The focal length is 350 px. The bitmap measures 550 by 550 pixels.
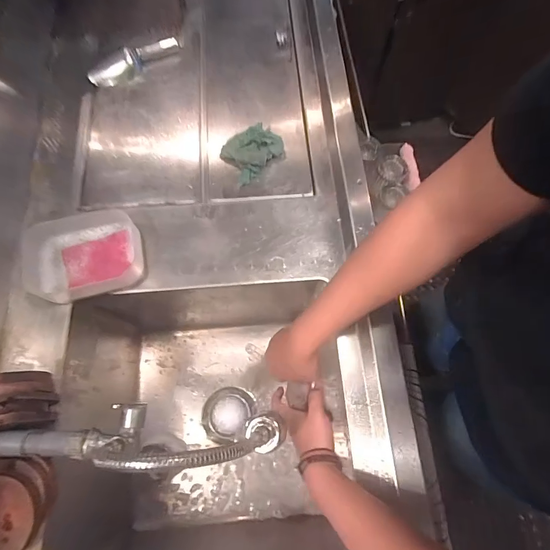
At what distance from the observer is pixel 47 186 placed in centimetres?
60.2

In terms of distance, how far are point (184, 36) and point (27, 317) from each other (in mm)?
633

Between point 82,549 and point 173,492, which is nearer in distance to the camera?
point 82,549

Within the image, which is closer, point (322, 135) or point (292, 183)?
point (292, 183)

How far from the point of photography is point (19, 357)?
0.516 m

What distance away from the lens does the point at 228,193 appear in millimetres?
612

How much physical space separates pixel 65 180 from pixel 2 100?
0.281 m

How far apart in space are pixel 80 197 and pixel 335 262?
17.54 inches

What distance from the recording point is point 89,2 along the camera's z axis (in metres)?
0.813

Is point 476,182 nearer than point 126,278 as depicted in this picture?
Yes

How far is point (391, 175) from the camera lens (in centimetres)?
81.9

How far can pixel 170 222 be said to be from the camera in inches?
23.30

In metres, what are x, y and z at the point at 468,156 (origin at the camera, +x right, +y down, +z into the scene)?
(0.168, -0.103, 0.306)

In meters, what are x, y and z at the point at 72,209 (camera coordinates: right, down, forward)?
(-0.343, -0.112, 0.599)

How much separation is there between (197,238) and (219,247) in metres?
0.042

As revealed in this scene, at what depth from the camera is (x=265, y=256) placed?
0.565 meters

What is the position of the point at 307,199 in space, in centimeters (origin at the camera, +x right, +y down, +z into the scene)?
(5.6, -12.8, 60.0)

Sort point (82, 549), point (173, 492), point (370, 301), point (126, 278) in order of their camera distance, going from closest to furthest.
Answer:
point (370, 301) < point (126, 278) < point (82, 549) < point (173, 492)

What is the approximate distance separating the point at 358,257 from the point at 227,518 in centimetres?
60.5

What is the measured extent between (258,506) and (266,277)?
1.594 feet

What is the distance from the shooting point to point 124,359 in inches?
32.34

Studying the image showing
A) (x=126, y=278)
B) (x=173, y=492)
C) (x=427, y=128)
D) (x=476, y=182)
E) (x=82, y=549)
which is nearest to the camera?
(x=476, y=182)

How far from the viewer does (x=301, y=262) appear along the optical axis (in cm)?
56.3
